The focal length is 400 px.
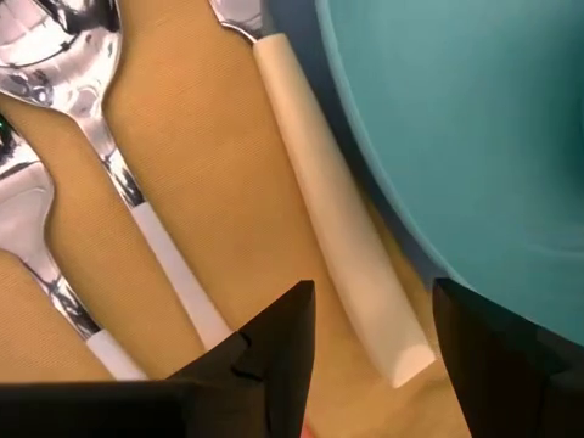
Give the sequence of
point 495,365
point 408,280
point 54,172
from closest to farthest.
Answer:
1. point 495,365
2. point 54,172
3. point 408,280

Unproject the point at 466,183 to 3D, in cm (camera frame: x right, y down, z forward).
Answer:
(6.2, -1.3, 13.3)

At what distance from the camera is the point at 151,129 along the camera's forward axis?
0.373ft

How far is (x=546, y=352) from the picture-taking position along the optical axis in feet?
0.198

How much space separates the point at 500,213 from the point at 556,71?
58mm

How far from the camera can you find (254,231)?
12.2cm

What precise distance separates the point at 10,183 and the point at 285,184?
0.071m

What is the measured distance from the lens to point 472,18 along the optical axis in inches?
5.09

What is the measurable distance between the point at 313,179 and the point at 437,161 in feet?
0.150

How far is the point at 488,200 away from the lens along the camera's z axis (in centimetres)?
13.6

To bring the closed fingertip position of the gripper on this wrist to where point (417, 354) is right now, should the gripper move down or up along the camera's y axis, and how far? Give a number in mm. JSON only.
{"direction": "down", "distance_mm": 24}

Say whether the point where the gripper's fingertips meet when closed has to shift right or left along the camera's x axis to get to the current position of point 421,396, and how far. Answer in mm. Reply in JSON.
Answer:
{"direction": "right", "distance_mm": 25}

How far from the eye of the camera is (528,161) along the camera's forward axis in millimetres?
138

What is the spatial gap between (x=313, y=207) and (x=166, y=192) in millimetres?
42

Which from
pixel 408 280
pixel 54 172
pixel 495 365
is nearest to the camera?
pixel 495 365

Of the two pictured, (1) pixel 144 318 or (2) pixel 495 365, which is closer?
(2) pixel 495 365

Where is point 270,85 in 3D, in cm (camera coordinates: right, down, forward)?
(-0.6, -3.8, 11.5)

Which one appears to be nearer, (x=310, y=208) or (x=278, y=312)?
(x=278, y=312)

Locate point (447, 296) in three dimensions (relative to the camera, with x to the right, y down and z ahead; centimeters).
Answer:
(3.7, 1.8, 9.0)

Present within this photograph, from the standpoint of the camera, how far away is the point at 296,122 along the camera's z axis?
11.5 centimetres

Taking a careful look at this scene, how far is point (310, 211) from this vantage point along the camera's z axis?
0.120 meters

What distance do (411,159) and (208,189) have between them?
0.214 ft

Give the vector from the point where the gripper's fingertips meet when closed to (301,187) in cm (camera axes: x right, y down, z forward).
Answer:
(-1.9, -3.0, 1.3)

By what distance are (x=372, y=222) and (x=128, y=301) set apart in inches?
3.01

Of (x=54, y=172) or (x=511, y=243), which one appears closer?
(x=54, y=172)

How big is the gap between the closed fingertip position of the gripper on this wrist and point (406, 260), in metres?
0.030

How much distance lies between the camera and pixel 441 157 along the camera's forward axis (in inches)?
5.15
